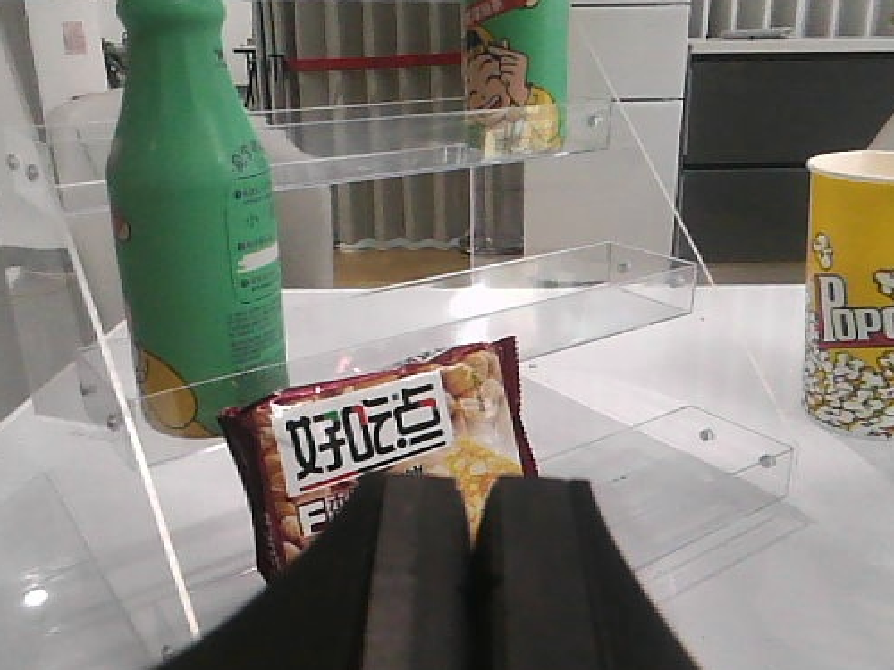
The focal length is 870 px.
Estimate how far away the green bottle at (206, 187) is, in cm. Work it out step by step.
Physical size ≈ 6.4 cm
Opposite edges: (109, 199), (271, 180)
Size in the image = sqrt((271 - 109)^2 + (199 - 180)^2) = 163 px
Distance = focal length * physical size / size in the image = 870 * 6.4 / 163 = 34.2 cm
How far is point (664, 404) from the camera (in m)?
0.654
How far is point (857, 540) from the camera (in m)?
0.481
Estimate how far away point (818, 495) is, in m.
0.526
